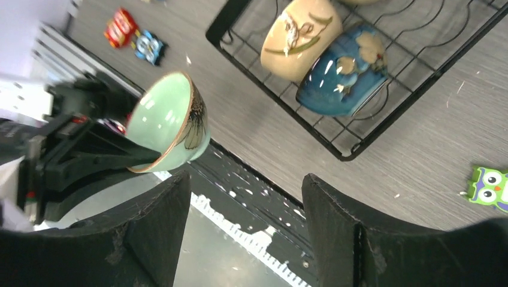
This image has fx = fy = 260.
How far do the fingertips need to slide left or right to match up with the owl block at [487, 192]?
right: 30.7 cm
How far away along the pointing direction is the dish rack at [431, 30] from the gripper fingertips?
26.0 cm
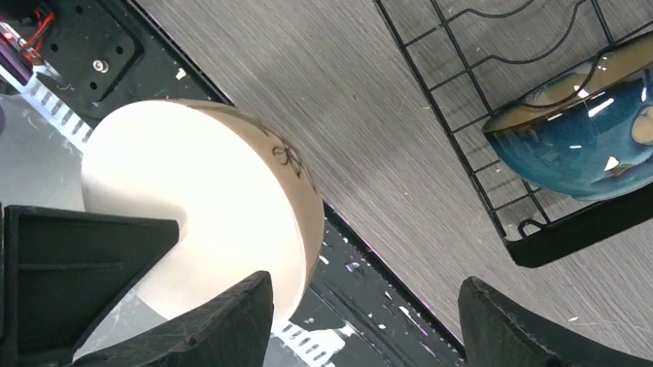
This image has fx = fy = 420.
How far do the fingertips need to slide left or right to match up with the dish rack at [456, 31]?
right: 6.6 cm
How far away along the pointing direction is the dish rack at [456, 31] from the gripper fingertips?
23.1 cm
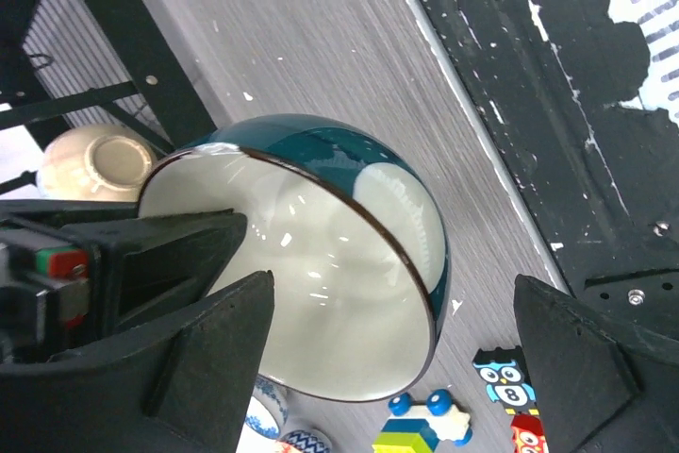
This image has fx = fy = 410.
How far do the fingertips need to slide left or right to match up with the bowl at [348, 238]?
left: 2.0 cm
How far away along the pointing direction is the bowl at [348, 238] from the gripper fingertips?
3.0 cm
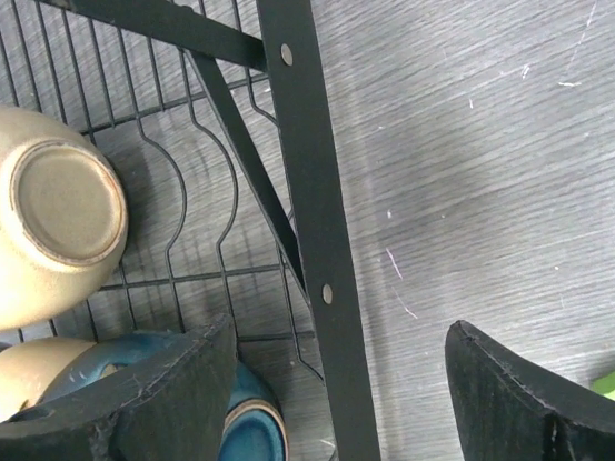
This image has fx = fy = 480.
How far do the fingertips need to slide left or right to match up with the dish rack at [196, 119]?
left: 8.1 cm
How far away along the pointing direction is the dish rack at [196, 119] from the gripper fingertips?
15.4 cm
